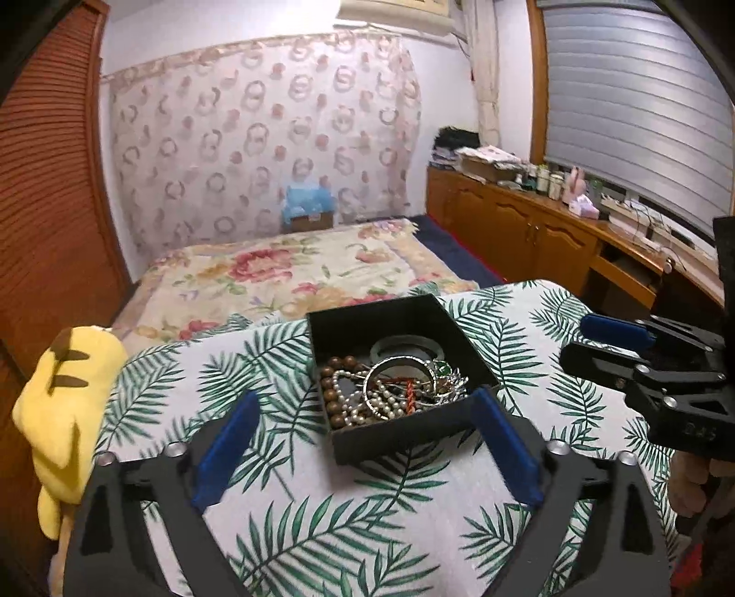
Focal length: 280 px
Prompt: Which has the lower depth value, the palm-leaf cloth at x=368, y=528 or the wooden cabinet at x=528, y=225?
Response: The nearer one is the palm-leaf cloth.

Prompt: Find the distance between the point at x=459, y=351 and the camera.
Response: About 0.241 metres from the camera.

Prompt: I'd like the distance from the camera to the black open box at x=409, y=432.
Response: The camera is 0.183 metres from the black open box at x=409, y=432.

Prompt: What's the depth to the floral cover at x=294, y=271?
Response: The floral cover at x=294, y=271 sits about 1.043 metres away.

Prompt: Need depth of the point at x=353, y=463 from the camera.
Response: It's 0.195 metres away.

